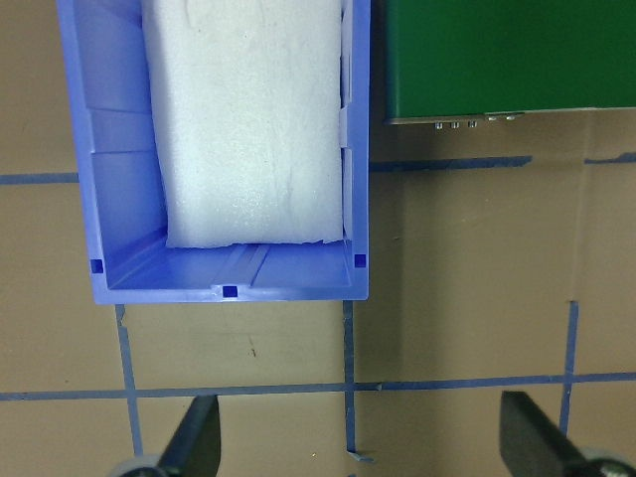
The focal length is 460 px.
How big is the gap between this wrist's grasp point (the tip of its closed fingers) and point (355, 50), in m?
0.230

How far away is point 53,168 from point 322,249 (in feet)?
0.919

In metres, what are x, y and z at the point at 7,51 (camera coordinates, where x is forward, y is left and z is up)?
(0.432, 0.295, 0.179)

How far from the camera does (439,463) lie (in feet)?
1.745

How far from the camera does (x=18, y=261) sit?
477 millimetres

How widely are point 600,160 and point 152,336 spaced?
19.51 inches

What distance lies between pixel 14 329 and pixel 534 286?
0.556 meters

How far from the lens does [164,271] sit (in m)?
0.380

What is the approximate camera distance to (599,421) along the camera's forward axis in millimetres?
522

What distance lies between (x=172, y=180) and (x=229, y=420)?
0.277m

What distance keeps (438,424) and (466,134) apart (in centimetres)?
32.0

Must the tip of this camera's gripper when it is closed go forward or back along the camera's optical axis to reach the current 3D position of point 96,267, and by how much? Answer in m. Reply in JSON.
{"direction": "forward", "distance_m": 0.174}

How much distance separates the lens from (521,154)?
455mm

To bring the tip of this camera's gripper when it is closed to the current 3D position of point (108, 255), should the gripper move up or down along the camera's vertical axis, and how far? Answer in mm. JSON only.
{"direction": "up", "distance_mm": 46}

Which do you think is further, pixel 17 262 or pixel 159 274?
pixel 17 262

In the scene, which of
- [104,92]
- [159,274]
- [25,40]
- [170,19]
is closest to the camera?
[104,92]

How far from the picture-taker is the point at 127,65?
14.75 inches

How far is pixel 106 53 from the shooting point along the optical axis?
34.4 cm

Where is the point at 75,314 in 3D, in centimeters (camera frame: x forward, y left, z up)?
(49.0, 26.1, -7.9)

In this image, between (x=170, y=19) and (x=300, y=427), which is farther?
(x=300, y=427)

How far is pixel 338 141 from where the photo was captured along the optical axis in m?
0.418

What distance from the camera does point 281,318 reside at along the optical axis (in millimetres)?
492

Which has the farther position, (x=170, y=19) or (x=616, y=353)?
(x=616, y=353)

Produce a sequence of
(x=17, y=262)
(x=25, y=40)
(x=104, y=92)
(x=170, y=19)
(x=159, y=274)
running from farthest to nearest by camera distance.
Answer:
(x=17, y=262), (x=25, y=40), (x=170, y=19), (x=159, y=274), (x=104, y=92)

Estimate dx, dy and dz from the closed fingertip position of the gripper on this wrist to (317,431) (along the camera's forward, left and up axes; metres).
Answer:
(0.362, 0.016, -0.159)

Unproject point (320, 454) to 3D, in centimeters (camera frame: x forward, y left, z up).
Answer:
(52.8, 0.0, -24.6)

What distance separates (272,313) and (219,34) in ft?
0.902
